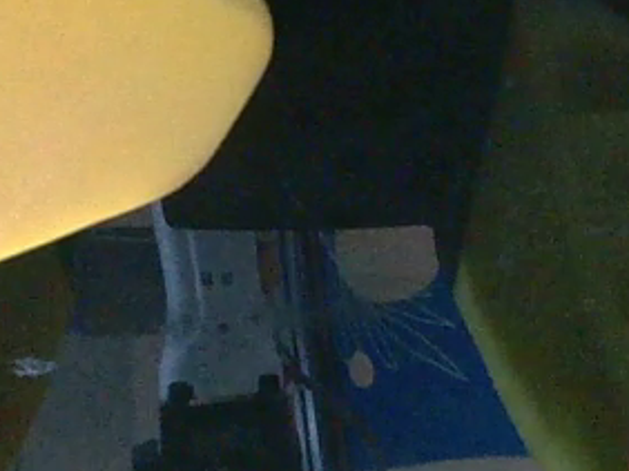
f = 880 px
Q1. Give the depth of the glossy screen at (449, 85) relative to the camera. Give it in millimeters.
A1. 73

Q2. Give the depth of pixel (163, 391) relative to the camera. Give it in millimeters.
A2. 86

Q3. Give the depth of pixel (134, 322) relative to the camera. Give it in millimeters.
A3. 82

Q4. Give the depth of pixel (491, 360) relative to the camera. Give it in millimeters.
A4. 85

